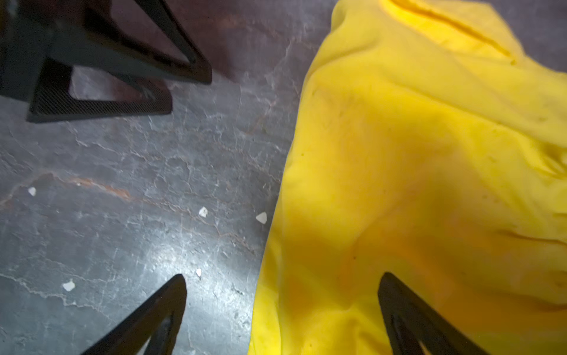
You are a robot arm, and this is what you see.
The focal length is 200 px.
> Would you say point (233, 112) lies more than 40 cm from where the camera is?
nope
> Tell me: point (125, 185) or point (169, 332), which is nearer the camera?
It looks like point (169, 332) is nearer.
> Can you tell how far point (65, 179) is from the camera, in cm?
It's 16.7 cm away.
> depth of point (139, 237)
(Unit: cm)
Close to 16.1 cm.
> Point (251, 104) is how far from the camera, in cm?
I'd say 17.5 cm.
